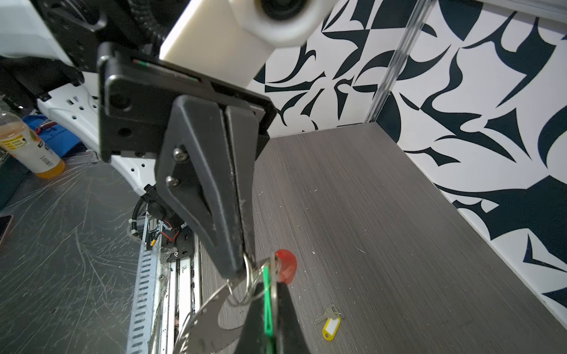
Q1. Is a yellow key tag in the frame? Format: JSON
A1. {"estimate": true}

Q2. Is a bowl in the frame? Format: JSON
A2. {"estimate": false}

